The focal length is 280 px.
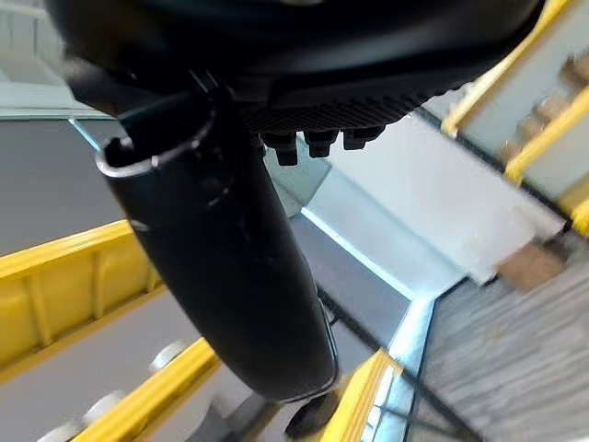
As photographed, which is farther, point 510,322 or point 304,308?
point 510,322

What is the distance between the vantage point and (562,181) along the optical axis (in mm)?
1327

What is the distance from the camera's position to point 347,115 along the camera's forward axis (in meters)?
0.065

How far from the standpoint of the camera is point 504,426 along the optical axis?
1.057 m

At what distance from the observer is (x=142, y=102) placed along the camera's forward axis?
4.9 cm

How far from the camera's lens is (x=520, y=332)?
1.351 m

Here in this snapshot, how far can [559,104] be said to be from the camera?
1.203 metres

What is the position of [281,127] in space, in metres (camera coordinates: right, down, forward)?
(-0.003, -0.026, 0.071)

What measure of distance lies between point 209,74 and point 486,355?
186.1cm

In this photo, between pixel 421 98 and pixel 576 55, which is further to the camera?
pixel 576 55

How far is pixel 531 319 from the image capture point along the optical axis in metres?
1.344

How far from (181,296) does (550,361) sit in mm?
1562

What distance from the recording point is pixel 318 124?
70 mm

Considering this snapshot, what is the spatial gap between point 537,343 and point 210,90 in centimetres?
168.7

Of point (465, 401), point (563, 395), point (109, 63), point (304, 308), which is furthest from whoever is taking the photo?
point (465, 401)

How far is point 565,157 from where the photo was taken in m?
1.276

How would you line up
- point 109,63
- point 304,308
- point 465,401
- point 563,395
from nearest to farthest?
point 109,63 < point 304,308 < point 563,395 < point 465,401

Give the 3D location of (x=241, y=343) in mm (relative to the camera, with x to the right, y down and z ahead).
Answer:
(-13, 30, 72)

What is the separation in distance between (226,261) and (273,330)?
0.025 m

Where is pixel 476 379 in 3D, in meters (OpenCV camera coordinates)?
(0.916, 0.755, 1.376)

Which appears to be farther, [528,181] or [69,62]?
[528,181]

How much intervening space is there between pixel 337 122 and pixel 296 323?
5.3cm

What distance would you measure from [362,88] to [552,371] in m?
1.516
